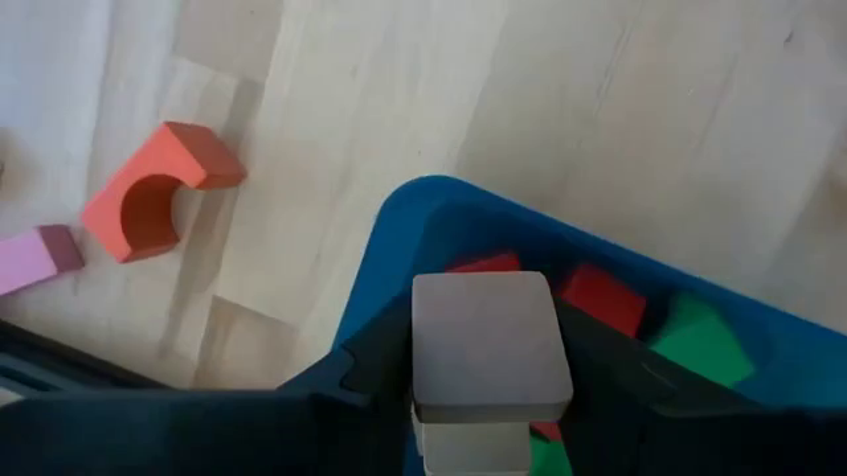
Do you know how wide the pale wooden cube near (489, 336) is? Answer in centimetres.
2.9cm.
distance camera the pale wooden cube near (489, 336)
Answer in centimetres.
8.4cm.
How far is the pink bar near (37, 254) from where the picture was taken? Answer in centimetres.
20.5cm.
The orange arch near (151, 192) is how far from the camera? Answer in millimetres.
193mm.
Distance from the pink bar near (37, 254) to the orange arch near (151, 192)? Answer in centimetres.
7.0cm.
